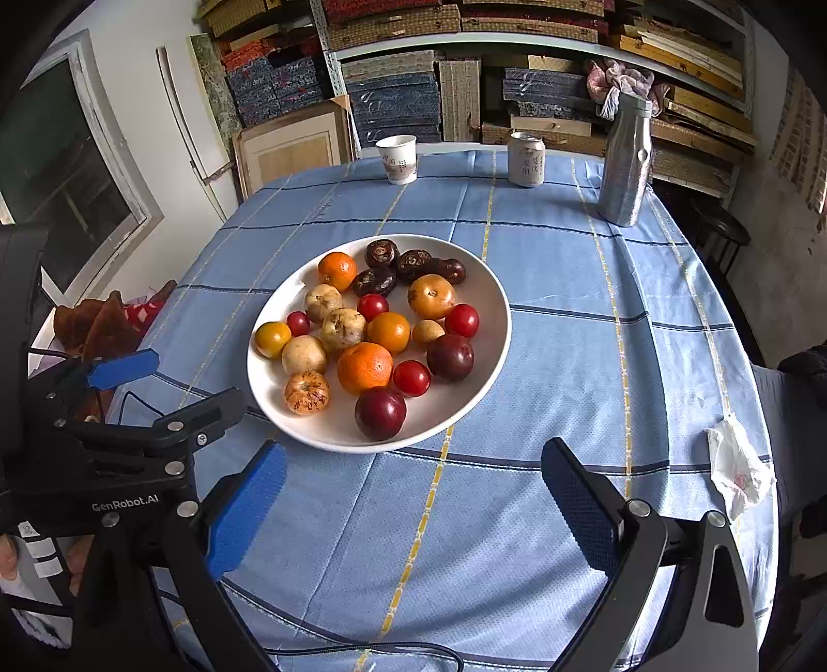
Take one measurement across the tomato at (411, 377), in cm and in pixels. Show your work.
Real size: about 3.1 cm
Edges: (398, 364), (425, 391)
Size in the image = sqrt((425 - 398)^2 + (391 - 364)^2) = 38 px
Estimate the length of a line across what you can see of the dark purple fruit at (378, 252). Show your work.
Real size: about 3.9 cm
Edges: (365, 254), (398, 251)
Size in the image = sqrt((398 - 365)^2 + (254 - 251)^2) = 33 px
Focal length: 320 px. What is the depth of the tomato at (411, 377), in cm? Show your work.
Distance from the camera = focal length * real size / size in the image = 320 * 3.1 / 38 = 26.1 cm
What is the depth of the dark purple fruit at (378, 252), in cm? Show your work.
Distance from the camera = focal length * real size / size in the image = 320 * 3.9 / 33 = 37.8 cm
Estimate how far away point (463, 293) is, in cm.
32.5
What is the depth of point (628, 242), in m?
0.368
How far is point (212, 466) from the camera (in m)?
0.261
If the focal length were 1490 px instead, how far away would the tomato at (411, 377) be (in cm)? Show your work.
Distance from the camera = focal length * real size / size in the image = 1490 * 3.1 / 38 = 121.6 cm
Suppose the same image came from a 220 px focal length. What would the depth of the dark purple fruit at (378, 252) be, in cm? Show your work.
Distance from the camera = focal length * real size / size in the image = 220 * 3.9 / 33 = 26.0 cm
